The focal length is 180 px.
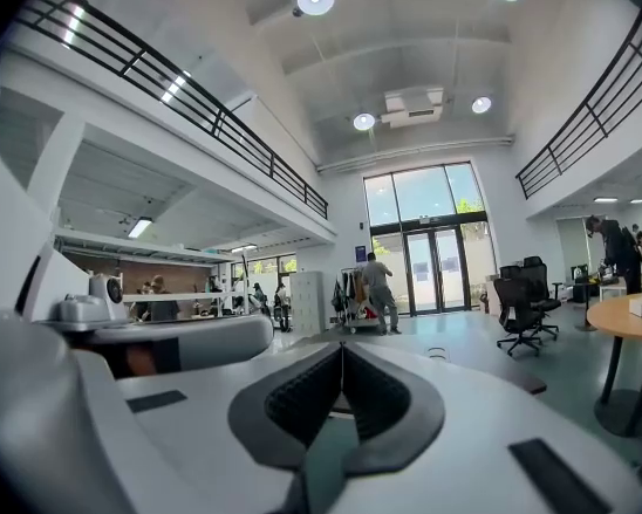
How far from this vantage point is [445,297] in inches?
161.95

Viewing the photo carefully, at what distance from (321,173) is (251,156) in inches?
121.39

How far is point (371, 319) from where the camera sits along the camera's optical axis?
4.202 meters

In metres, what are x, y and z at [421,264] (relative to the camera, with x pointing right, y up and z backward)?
(2.792, -0.210, -4.477)

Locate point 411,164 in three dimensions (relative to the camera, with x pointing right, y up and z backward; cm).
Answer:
(274.2, 287.3, -461.9)

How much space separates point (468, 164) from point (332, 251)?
16.968 feet

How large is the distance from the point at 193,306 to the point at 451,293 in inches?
346.93

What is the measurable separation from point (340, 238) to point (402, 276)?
2.104 metres

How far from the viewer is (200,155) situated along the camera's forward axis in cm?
162.6

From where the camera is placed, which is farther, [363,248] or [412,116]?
[363,248]

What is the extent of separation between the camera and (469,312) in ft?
11.929

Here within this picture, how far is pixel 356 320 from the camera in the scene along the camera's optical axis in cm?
425.6

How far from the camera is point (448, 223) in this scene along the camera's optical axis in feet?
13.812

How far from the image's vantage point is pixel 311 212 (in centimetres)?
380.0

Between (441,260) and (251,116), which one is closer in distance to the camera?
(251,116)

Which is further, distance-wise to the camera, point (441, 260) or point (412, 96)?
point (441, 260)

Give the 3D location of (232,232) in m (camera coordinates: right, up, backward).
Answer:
(-2.183, 0.591, -4.171)

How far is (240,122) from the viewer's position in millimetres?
2342

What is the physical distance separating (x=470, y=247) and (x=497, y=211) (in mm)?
1339

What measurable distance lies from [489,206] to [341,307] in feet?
16.490

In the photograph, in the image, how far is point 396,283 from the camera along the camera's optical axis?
4683mm
